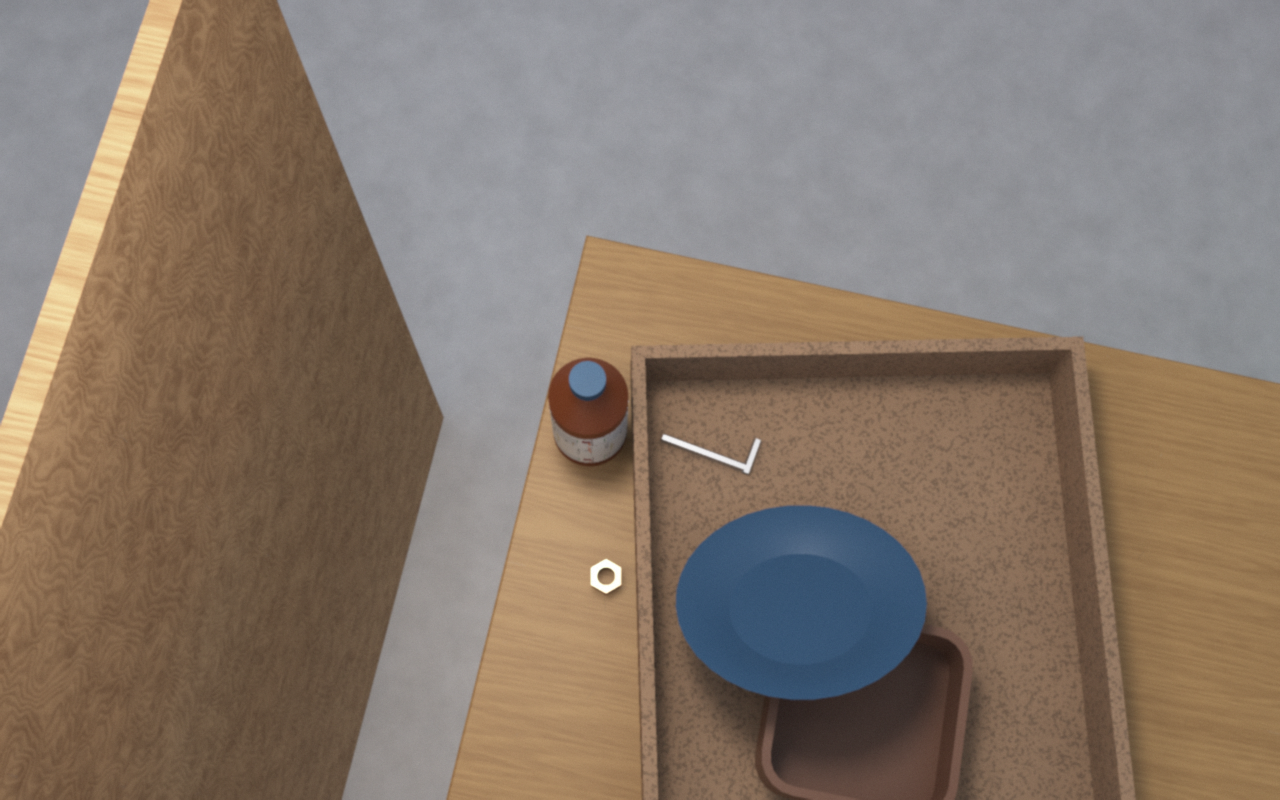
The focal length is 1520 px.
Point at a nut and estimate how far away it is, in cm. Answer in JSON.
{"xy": [609, 567], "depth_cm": 134.3}
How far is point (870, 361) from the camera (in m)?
1.36
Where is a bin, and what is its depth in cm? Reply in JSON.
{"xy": [875, 732], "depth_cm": 131.5}
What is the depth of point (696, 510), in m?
1.37
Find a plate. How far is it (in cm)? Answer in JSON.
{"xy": [801, 602], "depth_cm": 128.4}
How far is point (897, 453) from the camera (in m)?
1.39
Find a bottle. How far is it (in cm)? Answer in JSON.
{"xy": [589, 411], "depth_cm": 125.4}
